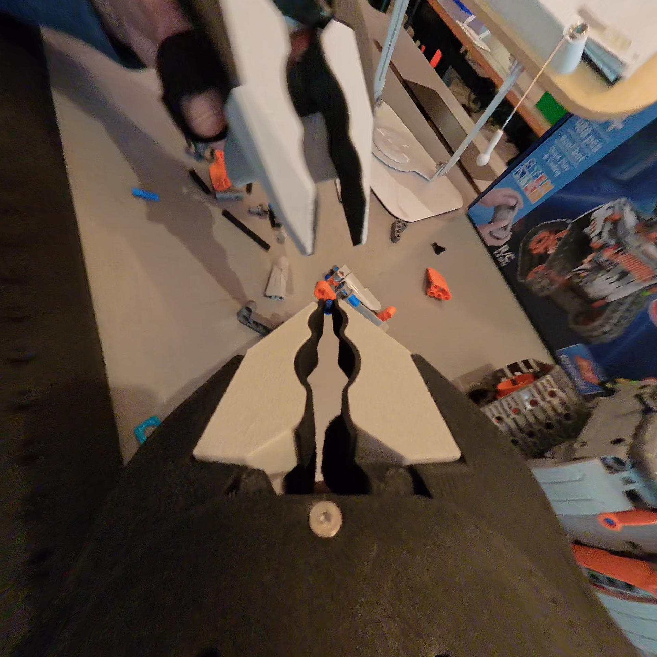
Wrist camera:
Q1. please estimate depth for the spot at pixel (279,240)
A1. 0.241 metres

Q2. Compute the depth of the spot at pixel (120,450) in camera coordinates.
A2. 0.136 metres

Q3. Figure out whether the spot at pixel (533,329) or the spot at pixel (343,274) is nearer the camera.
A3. The spot at pixel (343,274)

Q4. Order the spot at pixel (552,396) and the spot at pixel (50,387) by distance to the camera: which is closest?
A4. The spot at pixel (50,387)

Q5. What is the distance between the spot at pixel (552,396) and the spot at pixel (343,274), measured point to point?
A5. 0.164 metres

